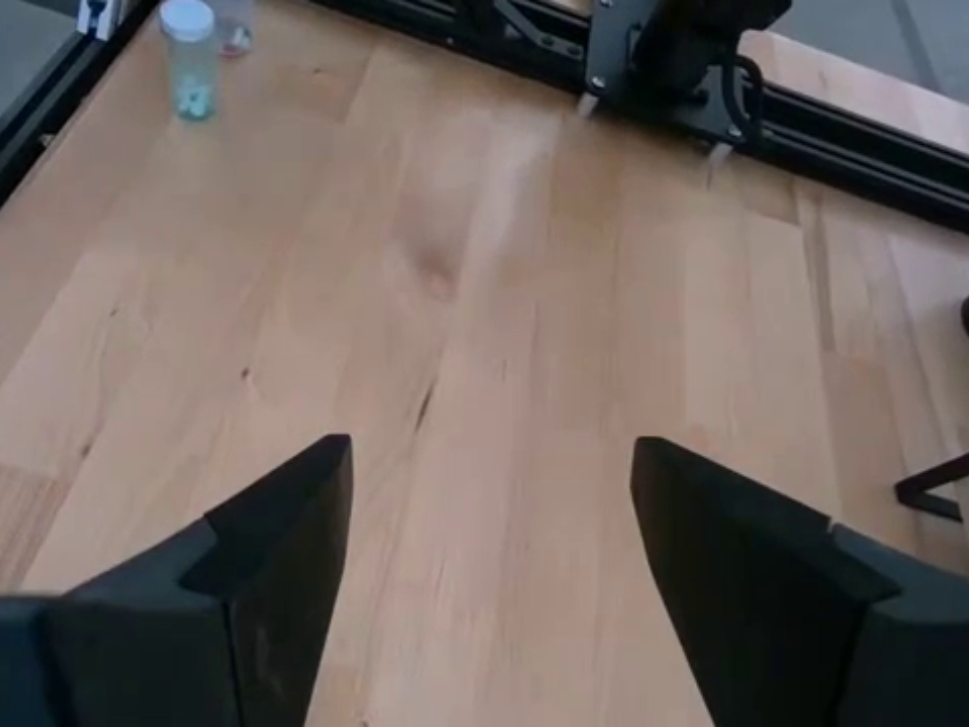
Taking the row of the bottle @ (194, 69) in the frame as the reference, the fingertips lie below it.
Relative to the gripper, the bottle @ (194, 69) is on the left.
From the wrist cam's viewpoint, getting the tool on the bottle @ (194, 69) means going up.
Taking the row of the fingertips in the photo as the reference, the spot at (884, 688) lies below it.
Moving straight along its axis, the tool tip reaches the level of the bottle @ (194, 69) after 29.9 centimetres.
